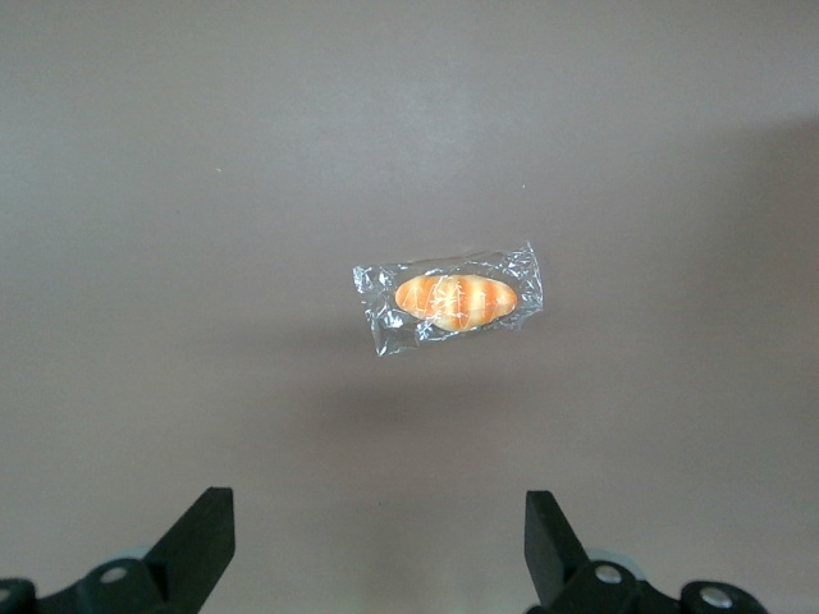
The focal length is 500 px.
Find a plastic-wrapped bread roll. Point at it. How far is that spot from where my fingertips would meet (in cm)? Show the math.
Where the fingertips would meet: at (376, 472), depth ≈ 16.3 cm
Plastic-wrapped bread roll: at (458, 303), depth ≈ 53.9 cm
Ahead = object depth − fingertip depth = 53.9 − 16.3 = 37.6 cm
Right of the fingertips ≈ 6.2 cm
Down from the fingertips ≈ -6.3 cm
Straight-line distance = √(ahead² + right² + down²) = √(37.6² + 6.2² + (-6.3)²) = 38.6 cm
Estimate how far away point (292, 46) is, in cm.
51.1
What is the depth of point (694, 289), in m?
0.562
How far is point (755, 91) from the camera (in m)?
0.522
